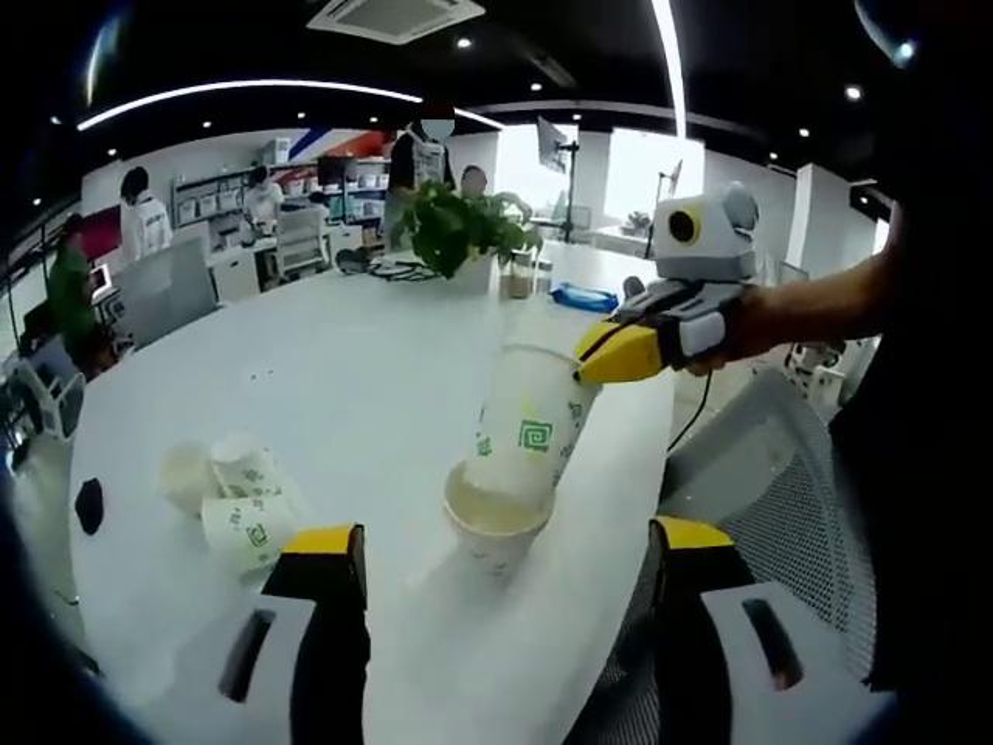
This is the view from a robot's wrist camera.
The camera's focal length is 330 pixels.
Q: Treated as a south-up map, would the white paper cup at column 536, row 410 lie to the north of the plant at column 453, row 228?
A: Yes.
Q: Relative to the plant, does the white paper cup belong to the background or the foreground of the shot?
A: The foreground.
